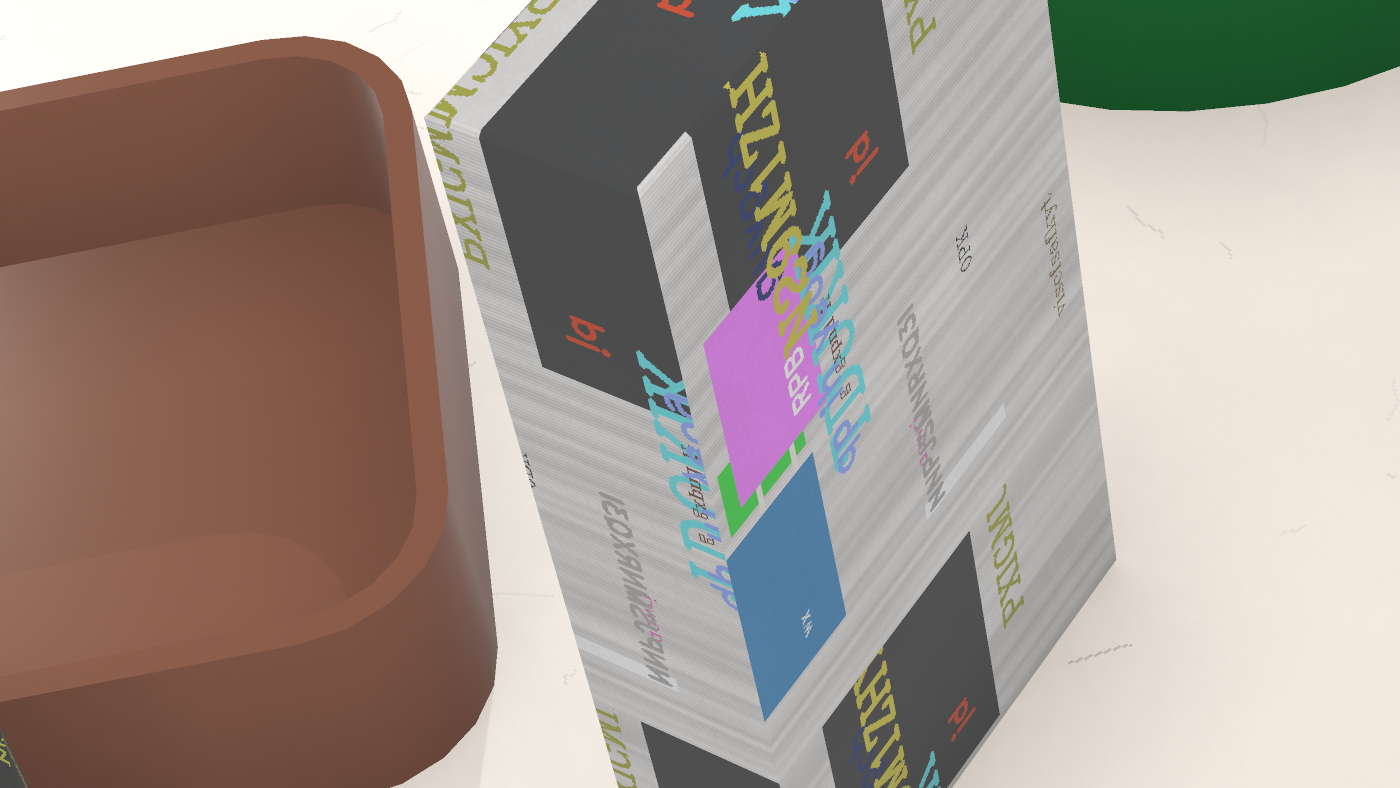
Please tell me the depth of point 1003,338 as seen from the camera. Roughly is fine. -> Approximately 0.58 m.
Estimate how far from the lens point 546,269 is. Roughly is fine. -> Approximately 0.50 m.
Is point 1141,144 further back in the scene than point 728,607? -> Yes.
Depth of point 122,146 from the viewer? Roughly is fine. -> Approximately 0.71 m.
